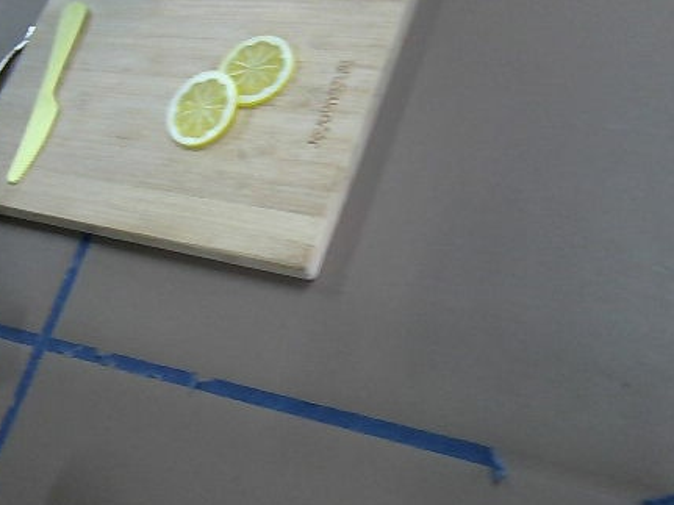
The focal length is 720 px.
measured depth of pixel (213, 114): 19.7 inches
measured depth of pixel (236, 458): 15.9 inches
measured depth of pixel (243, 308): 17.7 inches
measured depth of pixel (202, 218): 18.5 inches
